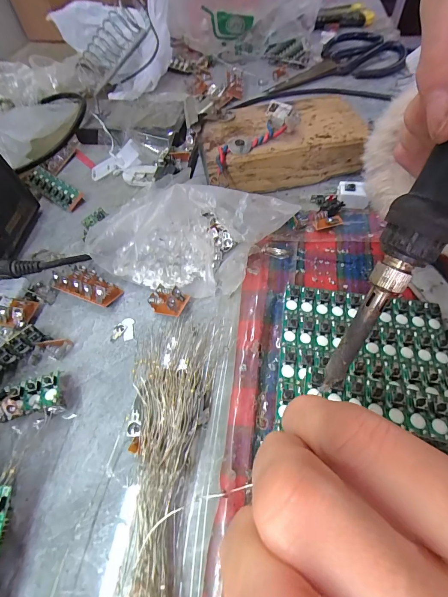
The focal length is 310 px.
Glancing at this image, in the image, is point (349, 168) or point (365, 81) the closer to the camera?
point (349, 168)

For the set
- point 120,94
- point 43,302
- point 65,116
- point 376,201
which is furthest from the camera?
point 120,94

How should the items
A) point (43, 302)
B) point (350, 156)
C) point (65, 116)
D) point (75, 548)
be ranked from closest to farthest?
point (75, 548)
point (43, 302)
point (350, 156)
point (65, 116)

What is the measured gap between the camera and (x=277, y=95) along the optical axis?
39.4cm

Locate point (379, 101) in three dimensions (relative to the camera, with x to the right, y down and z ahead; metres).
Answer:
(0.181, -0.230, 0.366)

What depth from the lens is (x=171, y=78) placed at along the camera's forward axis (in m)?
0.43

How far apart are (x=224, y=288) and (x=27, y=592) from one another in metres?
0.19

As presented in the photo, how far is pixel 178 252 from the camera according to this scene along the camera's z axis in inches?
9.79

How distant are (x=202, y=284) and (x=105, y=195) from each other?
148 mm

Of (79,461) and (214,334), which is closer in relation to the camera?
(79,461)

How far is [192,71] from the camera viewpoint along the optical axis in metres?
0.43

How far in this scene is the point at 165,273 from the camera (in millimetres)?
235

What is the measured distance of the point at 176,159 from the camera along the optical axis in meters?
0.32

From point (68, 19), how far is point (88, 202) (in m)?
0.25

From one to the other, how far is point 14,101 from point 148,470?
47.7cm

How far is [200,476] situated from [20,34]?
2.492ft

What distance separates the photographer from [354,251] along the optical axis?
0.24 meters

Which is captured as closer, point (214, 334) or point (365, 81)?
point (214, 334)

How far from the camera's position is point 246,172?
0.27 meters

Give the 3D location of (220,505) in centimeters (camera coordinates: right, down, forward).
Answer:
(-0.2, 10.0, 15.3)

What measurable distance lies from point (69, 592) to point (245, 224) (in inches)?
8.40

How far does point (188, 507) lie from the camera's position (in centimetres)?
15.8

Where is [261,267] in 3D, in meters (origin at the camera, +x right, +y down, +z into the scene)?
(0.028, -0.023, 0.234)
